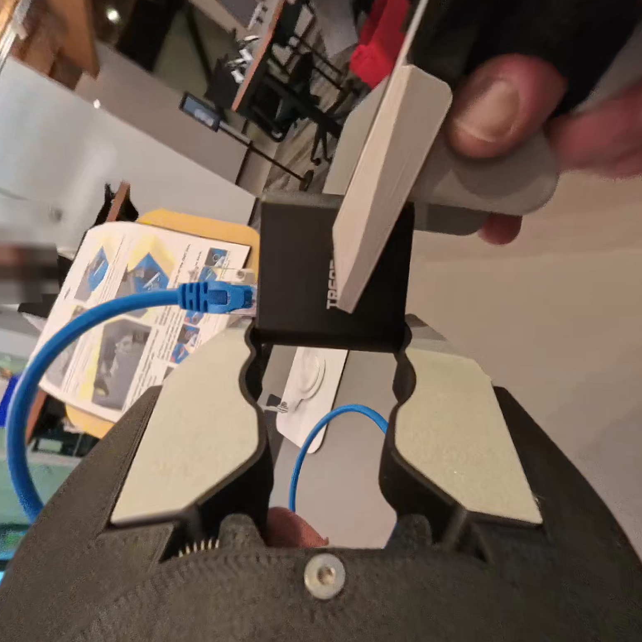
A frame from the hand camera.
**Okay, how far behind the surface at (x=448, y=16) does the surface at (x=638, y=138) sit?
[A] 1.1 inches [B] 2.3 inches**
[A] 1.1 inches

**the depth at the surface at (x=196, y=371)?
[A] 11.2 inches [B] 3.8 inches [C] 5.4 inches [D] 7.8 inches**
[B] 3.8 inches

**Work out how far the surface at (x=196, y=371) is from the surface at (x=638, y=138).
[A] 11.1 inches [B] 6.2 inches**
[B] 6.2 inches

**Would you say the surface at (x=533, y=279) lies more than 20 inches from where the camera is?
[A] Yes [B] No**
[B] No

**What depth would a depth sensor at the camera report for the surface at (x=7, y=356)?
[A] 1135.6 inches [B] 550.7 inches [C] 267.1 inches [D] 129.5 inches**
[D] 129.5 inches

